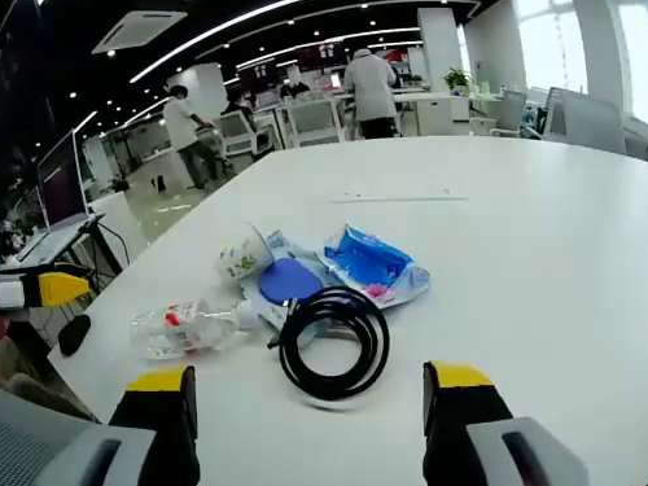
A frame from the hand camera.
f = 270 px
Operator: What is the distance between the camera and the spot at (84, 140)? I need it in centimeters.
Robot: 385.9
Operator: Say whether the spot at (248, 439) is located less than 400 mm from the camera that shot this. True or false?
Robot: true
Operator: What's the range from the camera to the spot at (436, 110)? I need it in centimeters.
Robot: 263.0
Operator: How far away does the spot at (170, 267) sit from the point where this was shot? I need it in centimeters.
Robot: 49.9
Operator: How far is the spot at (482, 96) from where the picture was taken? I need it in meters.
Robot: 2.342
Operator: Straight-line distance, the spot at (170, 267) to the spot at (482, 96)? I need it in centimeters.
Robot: 324.3
